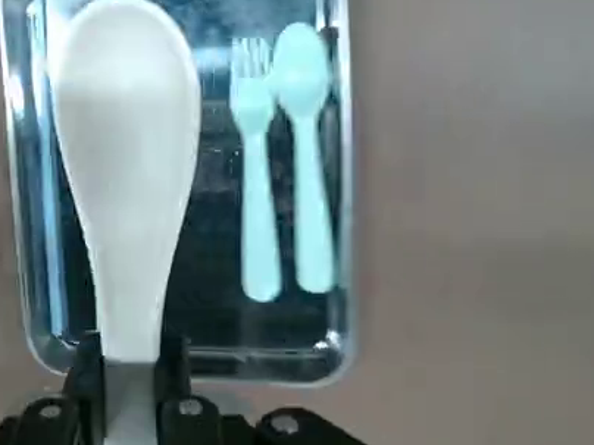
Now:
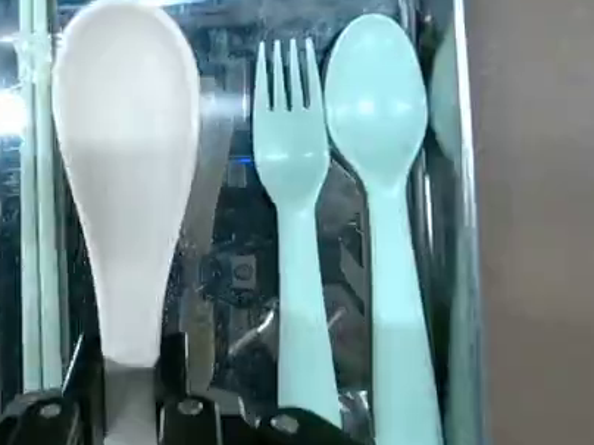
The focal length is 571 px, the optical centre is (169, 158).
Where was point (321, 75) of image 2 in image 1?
[270, 56]
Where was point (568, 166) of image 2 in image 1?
[410, 112]
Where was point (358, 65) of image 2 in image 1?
[290, 52]
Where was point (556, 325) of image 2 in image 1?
[400, 202]
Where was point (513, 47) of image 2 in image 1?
[382, 42]
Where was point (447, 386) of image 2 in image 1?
[336, 236]
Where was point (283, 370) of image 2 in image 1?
[245, 227]
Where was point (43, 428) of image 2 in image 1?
on the gripper
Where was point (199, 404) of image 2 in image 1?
on the gripper
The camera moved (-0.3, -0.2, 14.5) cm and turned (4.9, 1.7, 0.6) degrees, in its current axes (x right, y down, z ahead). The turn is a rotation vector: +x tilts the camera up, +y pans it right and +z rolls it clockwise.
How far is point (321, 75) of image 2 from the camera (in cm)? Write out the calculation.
Same point in image 1: (270, 56)
Lens distortion: small
Corrected for the turn = (270, 56) rotated by (-4.9, -1.7, -0.6) degrees = (251, 105)
Disparity in x = 251 - 321 = -70 px
Pixels from centre = 251 - 169 = 82 px
Depth = (focal length * move right - pixels from centre * move ahead) / disparity = (571 * (-0.3) - 82 * 14.5) / (-70) = (-171.3 - 1189) / (-70) = -1360.3 / (-70) = 19.4 cm
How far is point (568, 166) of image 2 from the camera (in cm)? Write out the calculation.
Same point in image 1: (410, 112)
Lens distortion: small
Corrected for the turn = (410, 112) rotated by (-4.9, -1.7, -0.6) degrees = (389, 159)
Disparity in x = 389 - 568 = -179 px
Pixels from centre = 389 - 169 = 220 px
Depth = (focal length * move right - pixels from centre * move ahead) / disparity = (571 * (-0.3) - 220 * 14.5) / (-179) = (-171.3 - 3190) / (-179) = -3361.3 / (-179) = 18.8 cm
